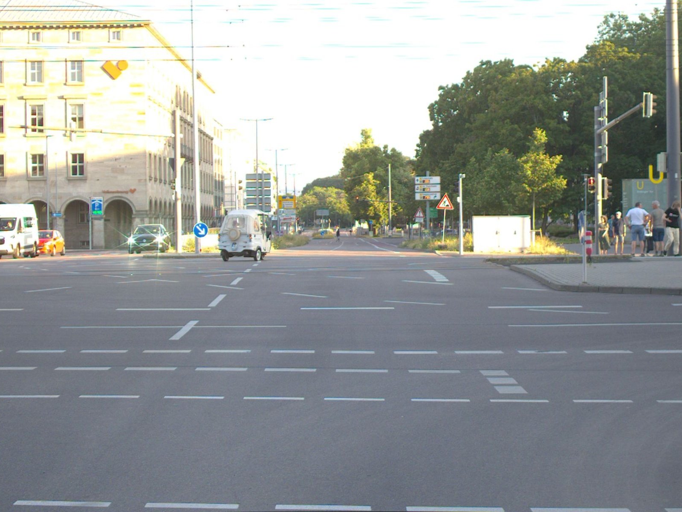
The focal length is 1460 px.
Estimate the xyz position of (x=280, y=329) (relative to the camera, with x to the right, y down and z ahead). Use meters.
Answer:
(-0.80, 0.96, 19.23)

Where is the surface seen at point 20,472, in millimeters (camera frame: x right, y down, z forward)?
(-1944, 1299, 8861)

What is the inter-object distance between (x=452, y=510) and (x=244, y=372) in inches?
266

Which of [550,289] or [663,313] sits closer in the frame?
[663,313]

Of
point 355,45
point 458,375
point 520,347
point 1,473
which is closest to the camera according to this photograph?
point 1,473

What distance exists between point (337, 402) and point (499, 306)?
36.8 ft

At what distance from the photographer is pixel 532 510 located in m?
8.00

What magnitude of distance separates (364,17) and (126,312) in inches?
732

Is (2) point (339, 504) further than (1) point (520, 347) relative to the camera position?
No

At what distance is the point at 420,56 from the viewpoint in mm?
39151

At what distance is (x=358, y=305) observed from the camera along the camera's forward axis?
2364 centimetres

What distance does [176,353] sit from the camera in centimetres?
1630

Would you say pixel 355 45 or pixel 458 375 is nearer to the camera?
pixel 458 375

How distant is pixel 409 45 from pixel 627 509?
94.2ft

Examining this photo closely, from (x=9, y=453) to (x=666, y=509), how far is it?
4.23 meters

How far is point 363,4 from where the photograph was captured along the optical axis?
117 ft

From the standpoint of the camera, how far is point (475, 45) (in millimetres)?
36287

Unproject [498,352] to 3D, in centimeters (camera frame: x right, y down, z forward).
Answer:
(178, 108, 1648)

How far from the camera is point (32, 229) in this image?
70663 mm

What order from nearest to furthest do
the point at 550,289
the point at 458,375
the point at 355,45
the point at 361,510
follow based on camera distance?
the point at 361,510 → the point at 458,375 → the point at 550,289 → the point at 355,45

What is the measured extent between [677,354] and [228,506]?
9371 millimetres

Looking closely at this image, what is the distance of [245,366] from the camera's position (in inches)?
592

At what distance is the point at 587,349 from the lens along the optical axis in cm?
1677
